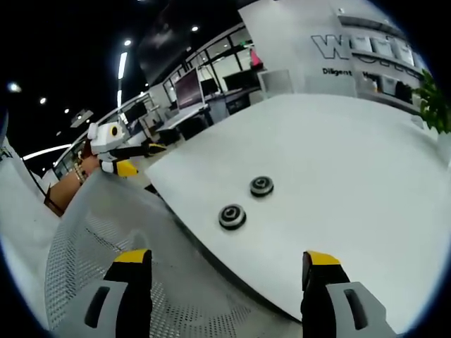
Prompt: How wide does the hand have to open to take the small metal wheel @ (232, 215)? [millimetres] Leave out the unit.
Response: 42

